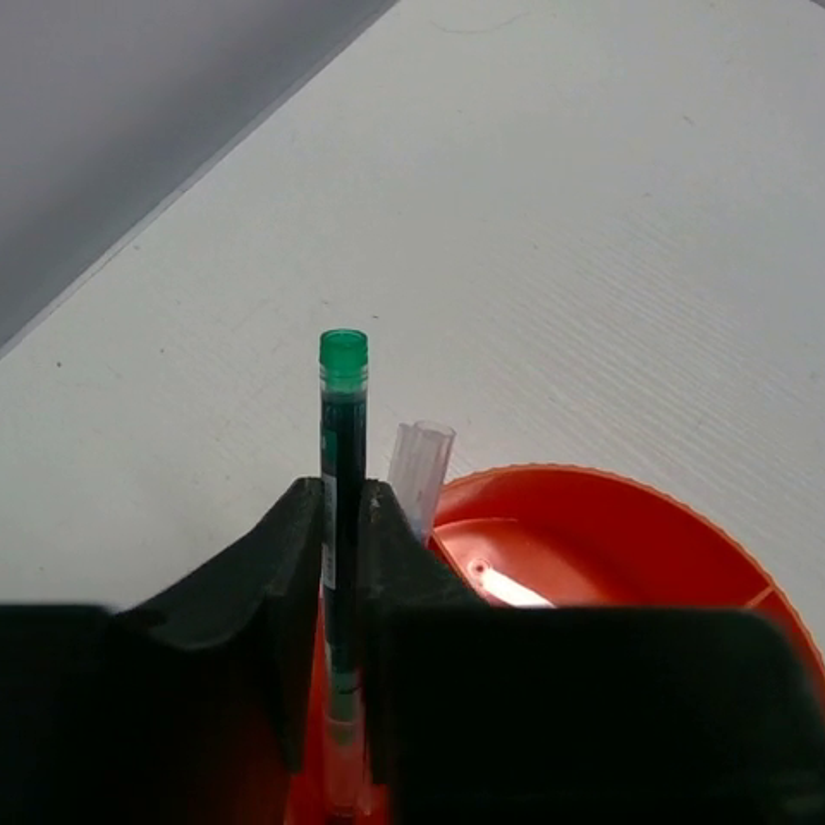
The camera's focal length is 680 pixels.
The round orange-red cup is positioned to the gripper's right.
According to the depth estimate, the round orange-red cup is 24.0 centimeters from the camera.
